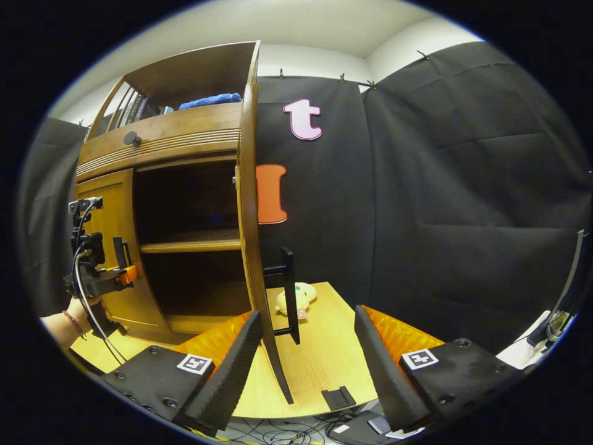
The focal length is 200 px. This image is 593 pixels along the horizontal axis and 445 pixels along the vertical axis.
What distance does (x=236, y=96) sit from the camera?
1.330ft

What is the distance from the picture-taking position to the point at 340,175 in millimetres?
1014

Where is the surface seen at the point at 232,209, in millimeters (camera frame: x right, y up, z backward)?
(-270, 61, -803)

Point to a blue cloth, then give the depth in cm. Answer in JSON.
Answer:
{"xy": [209, 99], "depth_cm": 39.2}

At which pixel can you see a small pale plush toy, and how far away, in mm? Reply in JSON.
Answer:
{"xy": [307, 294], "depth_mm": 802}

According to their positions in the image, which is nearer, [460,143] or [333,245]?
[460,143]

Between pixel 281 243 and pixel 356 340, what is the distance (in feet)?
2.190

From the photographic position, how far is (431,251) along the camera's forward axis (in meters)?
0.735

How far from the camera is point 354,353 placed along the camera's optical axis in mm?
439

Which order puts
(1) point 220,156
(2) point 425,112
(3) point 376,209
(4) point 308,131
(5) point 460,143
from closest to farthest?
(1) point 220,156
(5) point 460,143
(2) point 425,112
(4) point 308,131
(3) point 376,209

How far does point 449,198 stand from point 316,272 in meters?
0.812

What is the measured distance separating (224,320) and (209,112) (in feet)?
2.266

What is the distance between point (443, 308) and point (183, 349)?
39.04 inches

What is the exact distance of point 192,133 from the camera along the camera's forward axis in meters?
0.374

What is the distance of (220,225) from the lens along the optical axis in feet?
2.624

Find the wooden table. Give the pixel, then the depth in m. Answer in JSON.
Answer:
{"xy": [333, 371], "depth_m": 0.373}

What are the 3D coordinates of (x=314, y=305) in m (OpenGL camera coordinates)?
(0.076, -0.415, -0.804)

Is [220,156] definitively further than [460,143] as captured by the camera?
No

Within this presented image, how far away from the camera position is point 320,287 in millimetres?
1018

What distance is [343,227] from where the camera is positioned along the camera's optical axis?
1.051 meters
